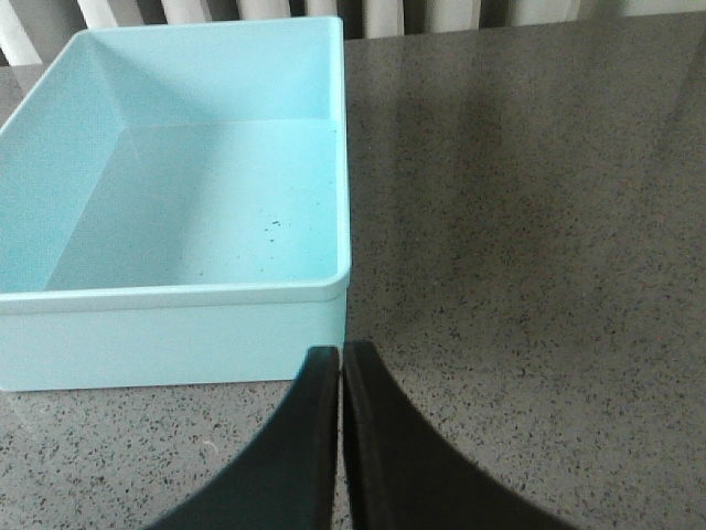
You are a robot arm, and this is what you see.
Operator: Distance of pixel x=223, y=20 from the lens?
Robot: 65.6 cm
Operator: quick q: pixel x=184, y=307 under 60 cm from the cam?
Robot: yes
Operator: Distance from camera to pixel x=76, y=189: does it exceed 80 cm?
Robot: no
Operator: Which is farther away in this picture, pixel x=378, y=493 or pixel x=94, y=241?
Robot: pixel x=94, y=241
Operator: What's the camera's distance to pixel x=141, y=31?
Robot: 47.6 cm
